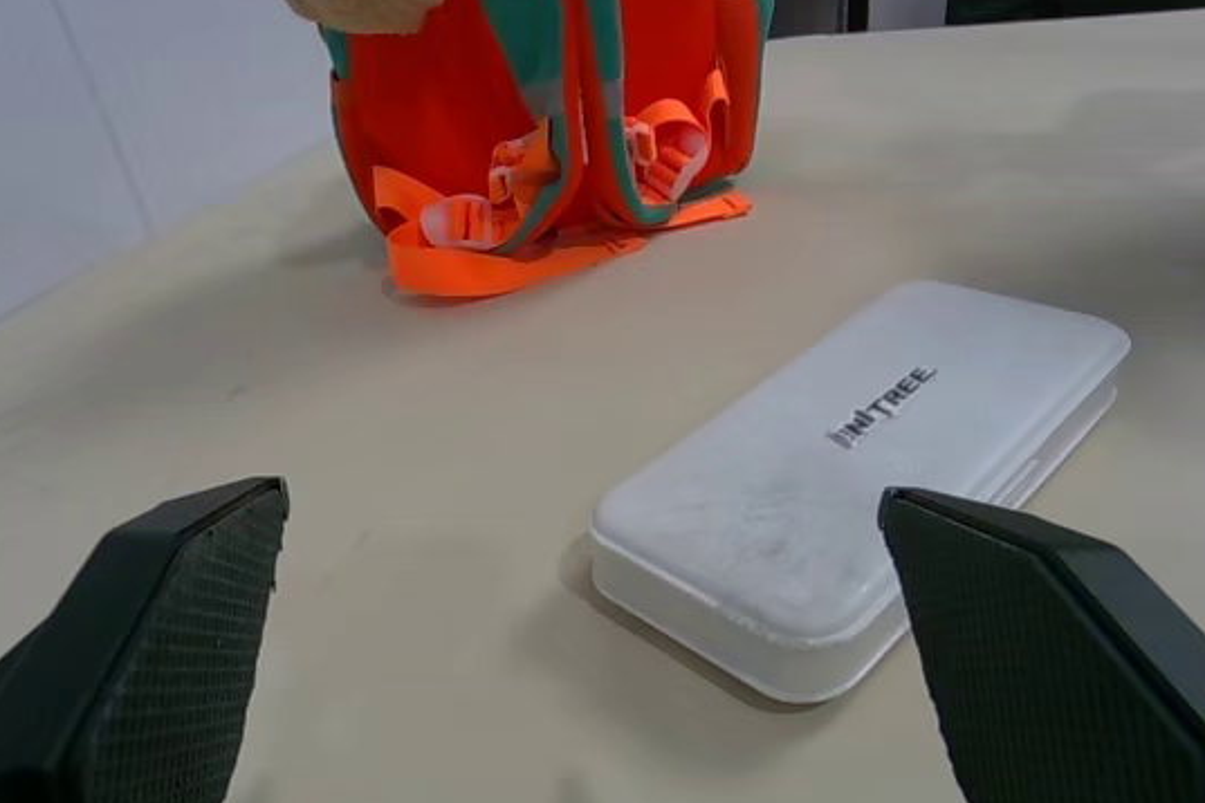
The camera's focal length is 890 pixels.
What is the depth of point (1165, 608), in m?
0.069
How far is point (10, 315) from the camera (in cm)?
55.8
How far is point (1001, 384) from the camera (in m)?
0.233
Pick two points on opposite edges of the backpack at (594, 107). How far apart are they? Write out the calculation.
True size ≈ 20.1 cm
Opposite edges: (333, 107), (757, 107)
Size in the image = 757 - 333 = 424 px
